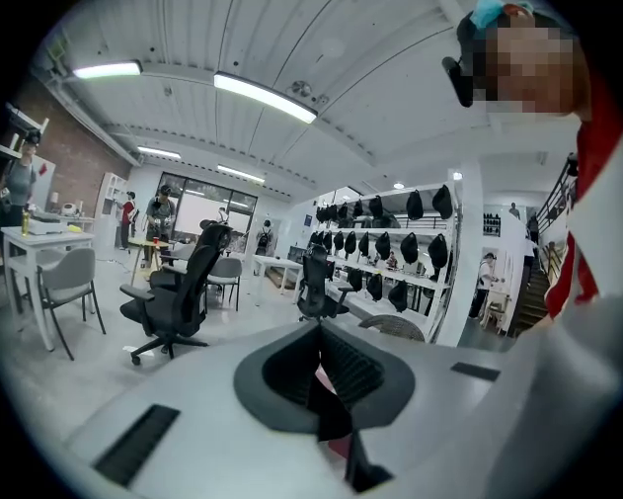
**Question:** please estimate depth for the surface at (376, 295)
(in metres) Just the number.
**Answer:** 1.313

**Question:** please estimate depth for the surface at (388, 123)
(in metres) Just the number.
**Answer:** 1.452

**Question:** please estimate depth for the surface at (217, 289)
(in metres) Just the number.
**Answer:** 2.466

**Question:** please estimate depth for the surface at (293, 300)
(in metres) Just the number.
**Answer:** 2.845

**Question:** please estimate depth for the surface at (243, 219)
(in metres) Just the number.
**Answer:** 4.403

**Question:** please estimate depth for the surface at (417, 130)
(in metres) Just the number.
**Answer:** 1.394

